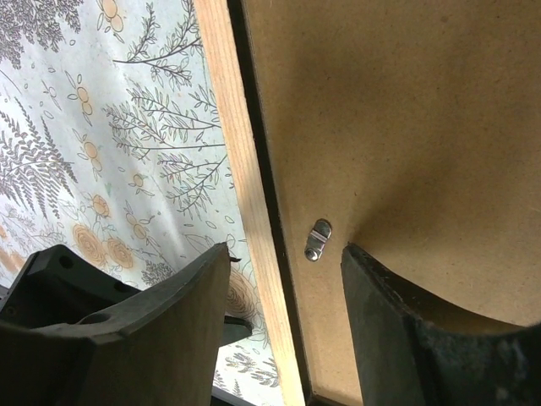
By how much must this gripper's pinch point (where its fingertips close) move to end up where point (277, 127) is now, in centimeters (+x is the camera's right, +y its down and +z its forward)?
(-0.3, -5.1, 0.3)

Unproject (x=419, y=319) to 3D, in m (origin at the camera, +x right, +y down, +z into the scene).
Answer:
(0.029, 0.023, 0.070)

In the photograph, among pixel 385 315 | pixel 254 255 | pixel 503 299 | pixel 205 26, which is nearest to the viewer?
pixel 385 315

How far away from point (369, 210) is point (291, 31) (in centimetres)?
7.3

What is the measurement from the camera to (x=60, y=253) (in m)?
0.20

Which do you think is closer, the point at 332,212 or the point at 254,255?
the point at 332,212

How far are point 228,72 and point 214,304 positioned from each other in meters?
0.09

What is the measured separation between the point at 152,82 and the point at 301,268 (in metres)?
0.12

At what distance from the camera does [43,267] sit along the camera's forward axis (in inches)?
7.28

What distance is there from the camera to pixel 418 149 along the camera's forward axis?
123 millimetres

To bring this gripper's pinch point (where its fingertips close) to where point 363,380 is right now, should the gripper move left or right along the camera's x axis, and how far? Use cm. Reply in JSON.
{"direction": "right", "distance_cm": 2.3}

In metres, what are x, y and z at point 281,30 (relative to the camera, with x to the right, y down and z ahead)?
(0.004, -0.063, 0.133)

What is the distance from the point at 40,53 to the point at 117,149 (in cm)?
7.3

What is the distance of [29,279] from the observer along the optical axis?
0.18 meters

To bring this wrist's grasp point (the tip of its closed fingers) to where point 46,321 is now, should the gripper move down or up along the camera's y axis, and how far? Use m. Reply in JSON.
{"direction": "down", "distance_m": 0.039}

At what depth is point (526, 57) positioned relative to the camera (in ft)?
0.32

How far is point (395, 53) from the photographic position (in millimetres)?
114

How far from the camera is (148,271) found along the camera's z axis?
0.882ft

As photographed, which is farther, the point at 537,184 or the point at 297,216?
the point at 297,216

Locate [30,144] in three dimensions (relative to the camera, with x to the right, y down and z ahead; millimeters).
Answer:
(-180, -44, 281)

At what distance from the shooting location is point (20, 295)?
0.18m

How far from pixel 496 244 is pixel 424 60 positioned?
0.218 ft

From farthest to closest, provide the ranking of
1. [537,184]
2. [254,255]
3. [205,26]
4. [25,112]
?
1. [25,112]
2. [254,255]
3. [205,26]
4. [537,184]

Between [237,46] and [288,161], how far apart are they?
0.05 meters

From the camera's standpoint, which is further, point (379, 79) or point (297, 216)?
point (297, 216)

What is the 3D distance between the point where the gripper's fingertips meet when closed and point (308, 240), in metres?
0.02

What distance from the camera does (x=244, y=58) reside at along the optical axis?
0.15 meters
